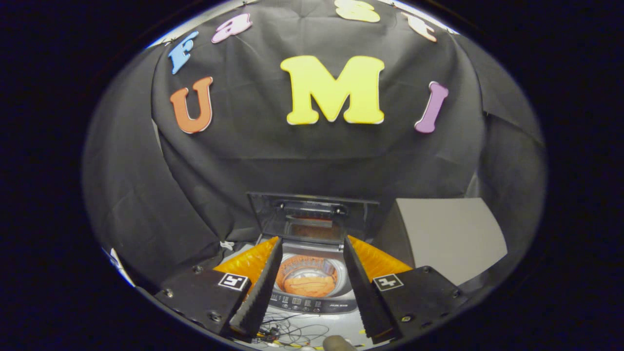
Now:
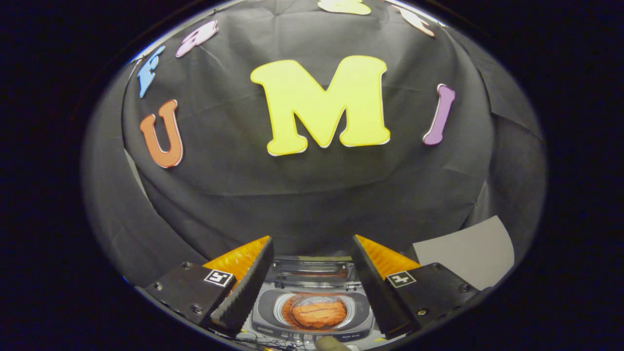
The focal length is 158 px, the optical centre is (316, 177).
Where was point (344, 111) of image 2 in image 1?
[348, 95]
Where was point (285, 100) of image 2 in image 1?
[305, 84]
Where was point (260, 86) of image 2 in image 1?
[287, 72]
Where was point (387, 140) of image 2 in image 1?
[381, 120]
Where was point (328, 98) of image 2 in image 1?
[337, 86]
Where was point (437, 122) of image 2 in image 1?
[428, 113]
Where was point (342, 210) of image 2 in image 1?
[341, 179]
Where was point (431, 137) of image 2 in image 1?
[422, 125]
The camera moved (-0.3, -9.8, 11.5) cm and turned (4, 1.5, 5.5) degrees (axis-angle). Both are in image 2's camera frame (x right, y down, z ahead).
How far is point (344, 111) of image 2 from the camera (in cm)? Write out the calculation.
Match in image 1: (348, 95)
Lens distortion: too large to triangulate
Estimated depth: about 39.0 cm
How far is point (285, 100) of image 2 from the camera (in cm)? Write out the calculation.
Match in image 1: (305, 84)
Lens distortion: too large to triangulate
Estimated depth: about 36.7 cm
